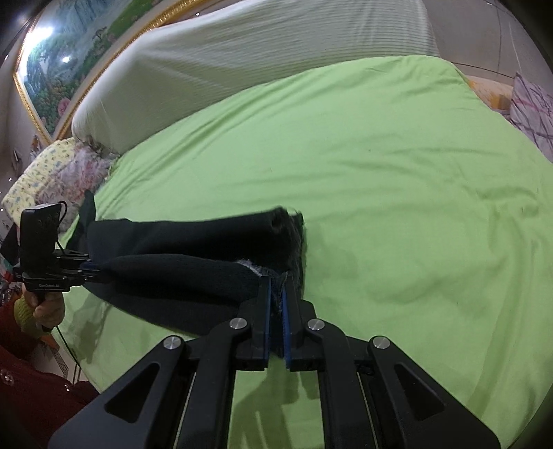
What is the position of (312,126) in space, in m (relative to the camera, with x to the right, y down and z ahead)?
(0.056, -0.144, 0.274)

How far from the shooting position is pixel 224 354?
6.3cm

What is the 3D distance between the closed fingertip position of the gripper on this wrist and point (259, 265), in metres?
0.028

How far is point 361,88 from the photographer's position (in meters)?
0.298

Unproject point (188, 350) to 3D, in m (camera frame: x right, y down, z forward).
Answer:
(-0.033, 0.048, 0.068)

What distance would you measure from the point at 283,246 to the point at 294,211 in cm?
4.8

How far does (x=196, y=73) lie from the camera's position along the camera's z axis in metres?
0.453

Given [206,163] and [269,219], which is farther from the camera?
[206,163]

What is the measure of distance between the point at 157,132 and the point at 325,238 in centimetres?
73.3

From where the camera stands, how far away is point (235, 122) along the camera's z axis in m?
0.382

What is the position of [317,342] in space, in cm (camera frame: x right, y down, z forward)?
(1.7, 4.5, 7.4)

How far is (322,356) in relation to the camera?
6.6cm

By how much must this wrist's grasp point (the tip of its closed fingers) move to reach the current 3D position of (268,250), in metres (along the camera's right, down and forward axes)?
(-0.005, -0.020, 0.025)

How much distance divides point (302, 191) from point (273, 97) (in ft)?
0.984

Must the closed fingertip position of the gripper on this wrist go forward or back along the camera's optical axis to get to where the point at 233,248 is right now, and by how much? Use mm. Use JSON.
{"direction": "forward", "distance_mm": 35}

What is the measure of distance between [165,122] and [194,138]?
31.2cm

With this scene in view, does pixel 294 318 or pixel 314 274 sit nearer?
pixel 294 318

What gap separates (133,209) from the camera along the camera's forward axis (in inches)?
13.90

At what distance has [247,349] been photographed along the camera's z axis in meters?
0.071

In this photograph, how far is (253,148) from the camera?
0.295 metres

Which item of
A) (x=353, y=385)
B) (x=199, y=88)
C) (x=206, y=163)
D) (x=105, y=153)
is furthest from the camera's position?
(x=105, y=153)

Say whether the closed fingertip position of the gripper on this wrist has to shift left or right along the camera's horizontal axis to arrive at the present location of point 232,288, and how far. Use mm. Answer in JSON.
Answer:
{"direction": "left", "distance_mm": 31}

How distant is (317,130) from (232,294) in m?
0.232

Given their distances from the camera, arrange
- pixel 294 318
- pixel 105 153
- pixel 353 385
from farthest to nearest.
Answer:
pixel 105 153, pixel 294 318, pixel 353 385

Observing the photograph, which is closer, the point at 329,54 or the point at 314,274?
the point at 314,274

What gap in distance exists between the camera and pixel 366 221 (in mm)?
154

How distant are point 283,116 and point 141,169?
38.8 centimetres
